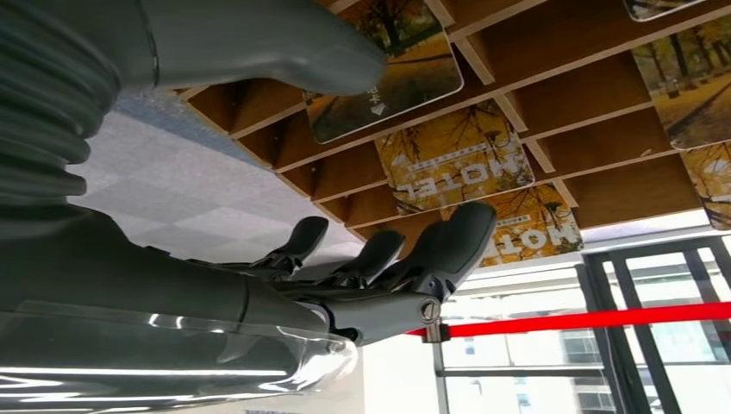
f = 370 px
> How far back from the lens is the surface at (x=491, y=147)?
0.145 metres
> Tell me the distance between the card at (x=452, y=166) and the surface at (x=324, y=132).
0.054 metres
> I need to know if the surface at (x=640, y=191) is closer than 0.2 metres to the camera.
Yep
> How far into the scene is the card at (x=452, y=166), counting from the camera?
0.152 metres
